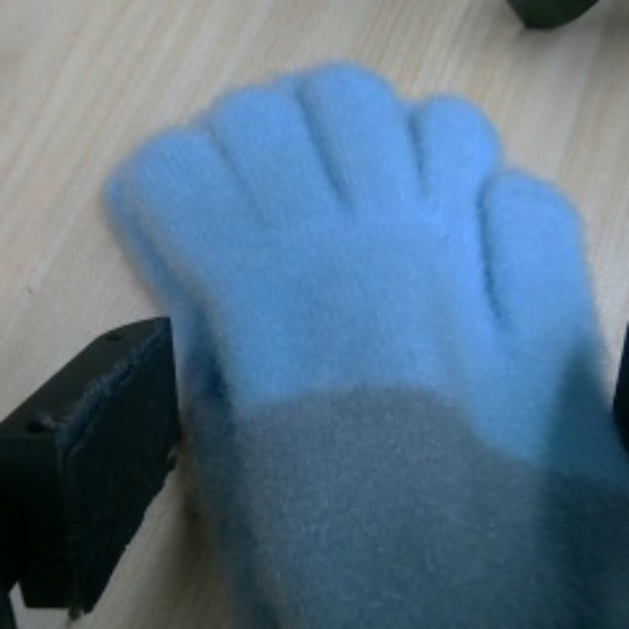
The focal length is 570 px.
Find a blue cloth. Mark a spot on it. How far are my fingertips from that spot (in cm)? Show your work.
Where the fingertips would meet: at (394, 352), depth ≈ 11.4 cm
Blue cloth: at (360, 260), depth ≈ 9.3 cm
Forward = object depth − fingertip depth = 9.3 − 11.4 = -2.1 cm
Right of the fingertips ≈ -0.7 cm
Down from the fingertips ≈ -1.6 cm
Straight-line distance = √(forward² + right² + down²) = √((-2.1)² + (-0.7)² + (-1.6)²) = 2.7 cm
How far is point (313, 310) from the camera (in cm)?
9.0
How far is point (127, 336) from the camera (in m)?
0.083
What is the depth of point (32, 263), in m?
0.117
